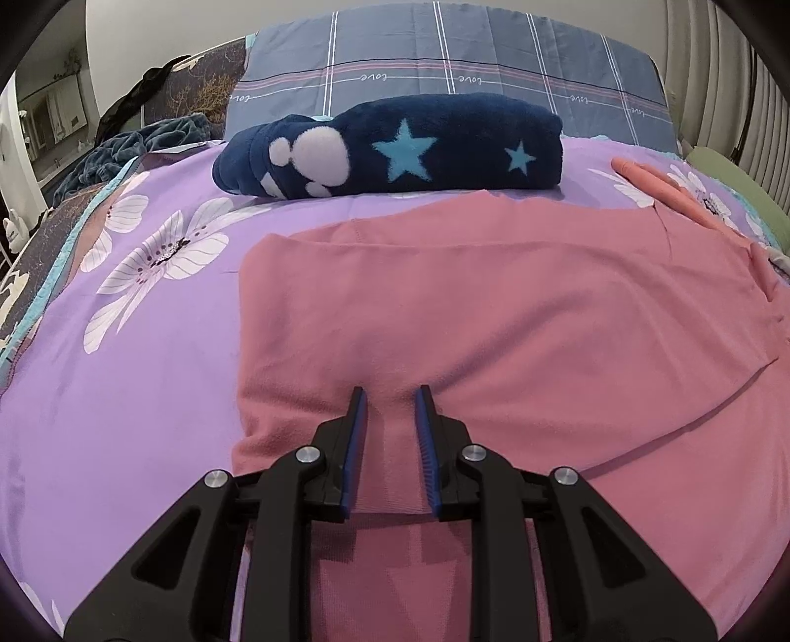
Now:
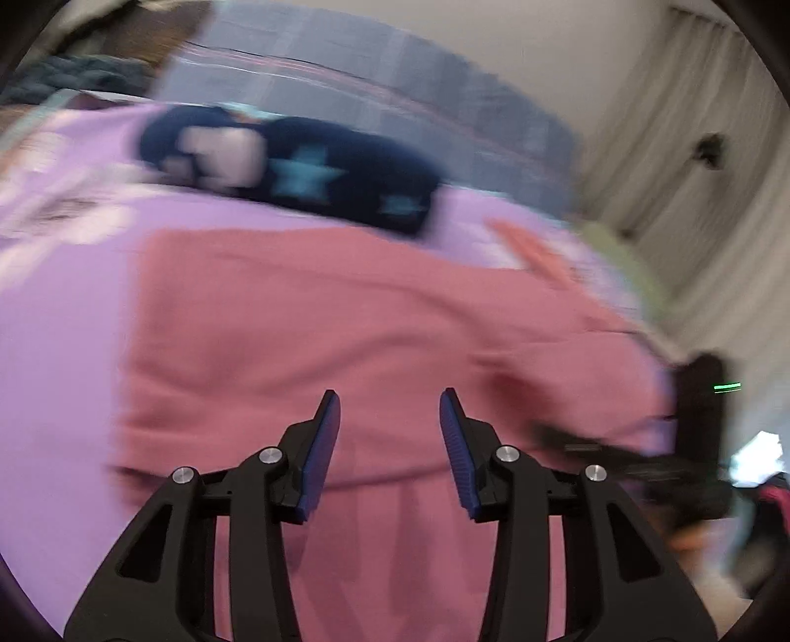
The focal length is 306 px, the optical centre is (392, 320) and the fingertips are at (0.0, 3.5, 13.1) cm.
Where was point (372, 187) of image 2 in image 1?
[476, 148]
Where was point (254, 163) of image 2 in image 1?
[338, 158]
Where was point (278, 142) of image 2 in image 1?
[356, 129]
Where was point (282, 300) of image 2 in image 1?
[405, 284]
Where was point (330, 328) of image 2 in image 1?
[472, 306]
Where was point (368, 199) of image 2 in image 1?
[475, 162]
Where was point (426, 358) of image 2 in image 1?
[596, 321]
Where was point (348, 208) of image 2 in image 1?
[455, 177]
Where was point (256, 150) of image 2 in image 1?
[335, 144]
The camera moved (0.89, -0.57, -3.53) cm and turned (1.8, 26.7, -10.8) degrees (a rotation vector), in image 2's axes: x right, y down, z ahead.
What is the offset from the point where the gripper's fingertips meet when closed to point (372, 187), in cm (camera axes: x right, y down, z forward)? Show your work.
Match in image 1: (476, 148)
Lens distortion: too large to triangulate
Estimated depth: about 25.4 cm
Right of the camera: about -1.8 cm
Down from the camera: about -11.9 cm
From the fingertips = (right, down, depth) - fingertips = (-1.8, -11.9, 25.4) - (0.0, 3.5, 13.1) = (-1.8, -15.4, 12.3) cm
Between the fingers? no
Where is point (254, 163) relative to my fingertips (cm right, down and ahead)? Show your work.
Match in image 1: (338, 158)
Lens distortion: too large to triangulate
Estimated depth: about 23.3 cm
Right of the camera: about -12.7 cm
Down from the camera: about -14.4 cm
From the fingertips = (right, down, depth) - fingertips = (-12.7, -14.4, 23.3) - (0.0, 3.5, 13.1) = (-12.7, -17.9, 10.2) cm
Between the fingers? no
